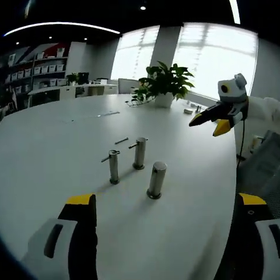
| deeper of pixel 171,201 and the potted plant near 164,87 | the potted plant near 164,87 |
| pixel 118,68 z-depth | 359 centimeters |
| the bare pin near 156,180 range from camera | 18 centimeters |
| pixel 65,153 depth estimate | 27 centimeters |
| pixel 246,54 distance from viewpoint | 122 centimeters |
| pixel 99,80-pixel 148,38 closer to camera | pixel 148,38 |
